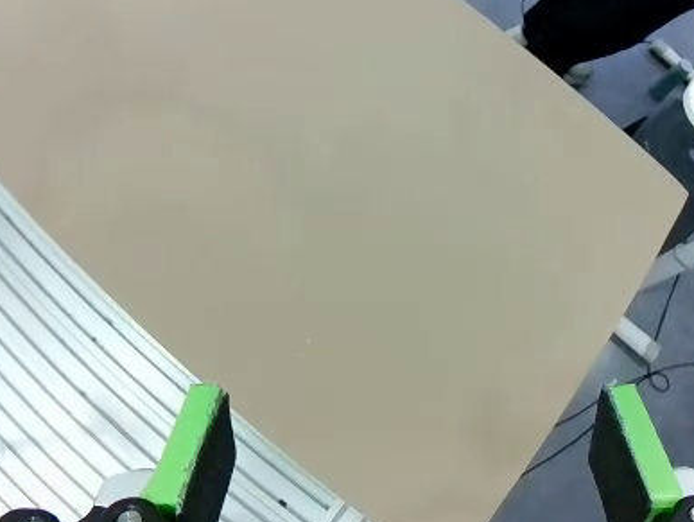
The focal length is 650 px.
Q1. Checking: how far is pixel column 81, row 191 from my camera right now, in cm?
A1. 68.1 centimeters or so.

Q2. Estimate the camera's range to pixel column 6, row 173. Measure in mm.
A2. That's 671 millimeters.

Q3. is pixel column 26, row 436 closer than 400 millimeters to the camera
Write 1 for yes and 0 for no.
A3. 0

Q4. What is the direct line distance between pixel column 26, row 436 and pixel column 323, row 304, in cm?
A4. I get 41.7 centimeters.

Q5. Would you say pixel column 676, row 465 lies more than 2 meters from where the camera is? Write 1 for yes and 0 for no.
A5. 0

